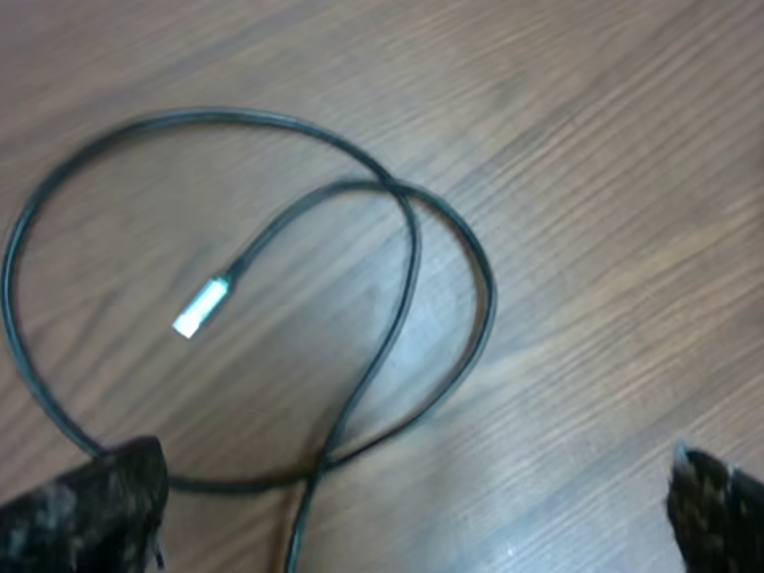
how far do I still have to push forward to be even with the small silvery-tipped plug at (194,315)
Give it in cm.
approximately 14.2 cm
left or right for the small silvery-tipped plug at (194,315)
left
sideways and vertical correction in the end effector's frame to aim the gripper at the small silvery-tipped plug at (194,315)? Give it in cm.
left 10.8 cm / down 4.7 cm
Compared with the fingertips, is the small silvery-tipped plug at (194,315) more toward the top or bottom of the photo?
top
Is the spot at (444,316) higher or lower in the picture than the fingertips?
higher
